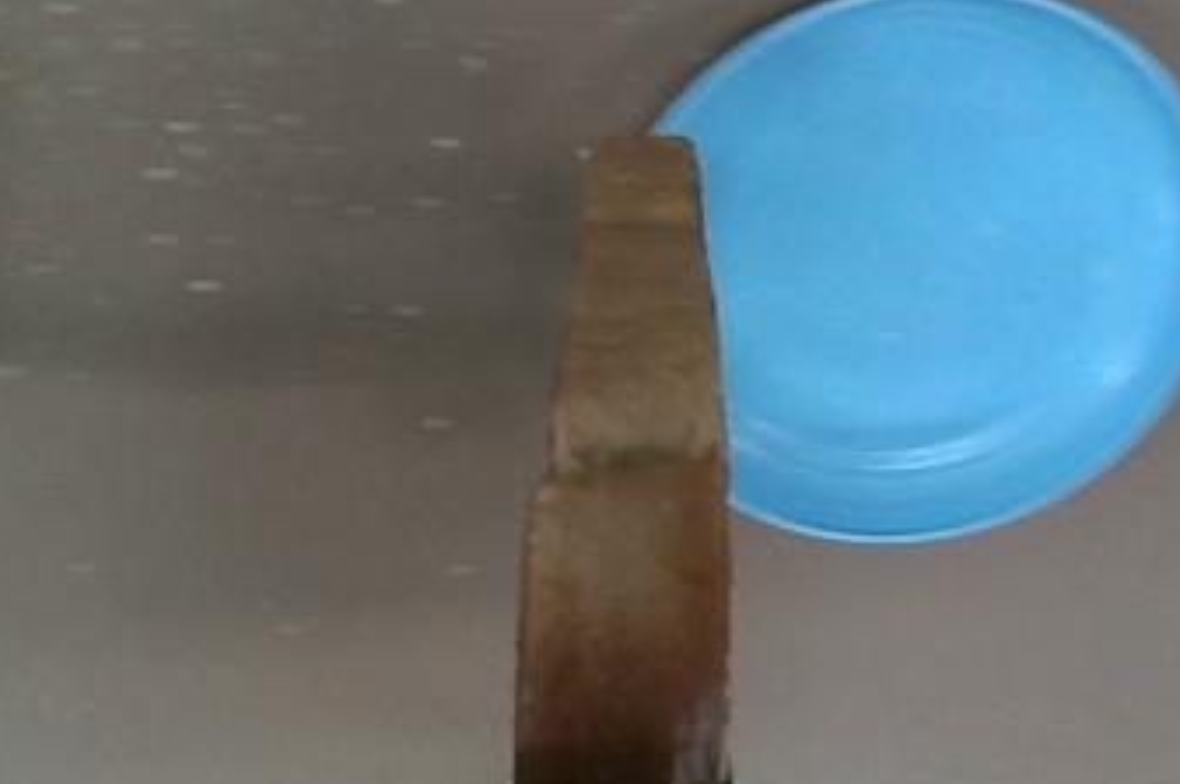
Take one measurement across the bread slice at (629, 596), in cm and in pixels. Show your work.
Real size ≈ 1.8 cm
Opposite edges: (521, 592), (731, 600)
Apparent size = √((731 − 521)² + (600 − 592)²) = 210 px
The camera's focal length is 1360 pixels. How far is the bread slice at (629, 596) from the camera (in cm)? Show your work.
Depth = focal length × real size / apparent size = 1360 × 1.8 / 210 = 11.7 cm
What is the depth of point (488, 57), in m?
0.412
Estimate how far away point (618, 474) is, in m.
0.119
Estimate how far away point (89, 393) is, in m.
0.448
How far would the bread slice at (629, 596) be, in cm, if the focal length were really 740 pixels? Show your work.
Depth = focal length × real size / apparent size = 740 × 1.8 / 210 = 6.3 cm
